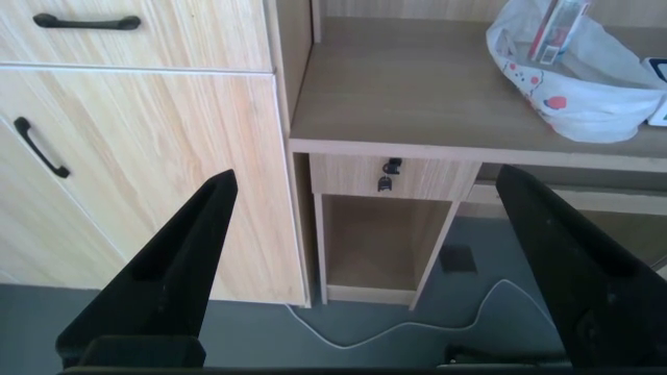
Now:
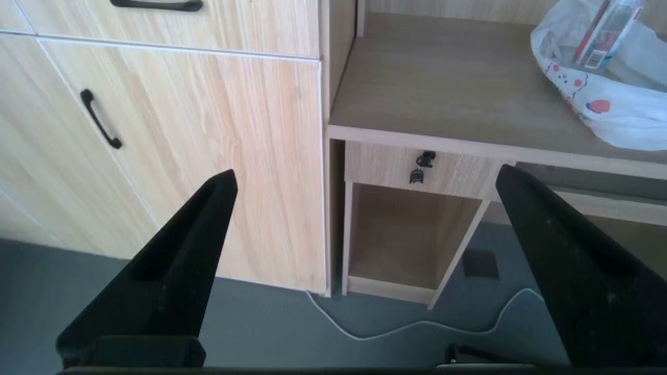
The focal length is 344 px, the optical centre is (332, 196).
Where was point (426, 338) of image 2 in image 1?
[410, 339]
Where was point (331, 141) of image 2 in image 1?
[295, 154]
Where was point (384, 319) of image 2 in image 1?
[366, 325]
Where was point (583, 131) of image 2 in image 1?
[543, 127]
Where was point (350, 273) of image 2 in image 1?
[329, 282]
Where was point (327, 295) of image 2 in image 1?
[307, 306]
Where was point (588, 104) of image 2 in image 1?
[545, 101]
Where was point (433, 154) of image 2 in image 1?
[399, 161]
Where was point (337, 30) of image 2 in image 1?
[290, 41]
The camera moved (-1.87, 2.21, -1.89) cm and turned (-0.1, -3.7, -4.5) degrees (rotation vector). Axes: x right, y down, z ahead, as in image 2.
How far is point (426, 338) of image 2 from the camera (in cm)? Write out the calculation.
Same point in image 1: (410, 339)
Lens distortion: small
Without the rotation = (410, 339) rotated by (0.1, 3.7, 4.5) degrees = (422, 347)
Parallax in y = 347 - 338 = 9 px, too small to triangulate
Depth ≈ 102.0 cm
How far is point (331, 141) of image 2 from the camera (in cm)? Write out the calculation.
Same point in image 1: (295, 154)
Lens distortion: small
Without the rotation = (295, 154) rotated by (0.1, 3.7, 4.5) degrees = (321, 152)
Parallax in y = 152 - 141 = 11 px
Pixels from centre = 152 - 196 = -44 px
Depth = (focal length · move down - pixels from centre · move ahead) / parallax = (344 · 2.21 - (-44) · (-1.89)) / 11 = (760.24 - 83.16) / 11 = 677.08 / 11 = 61.6 cm
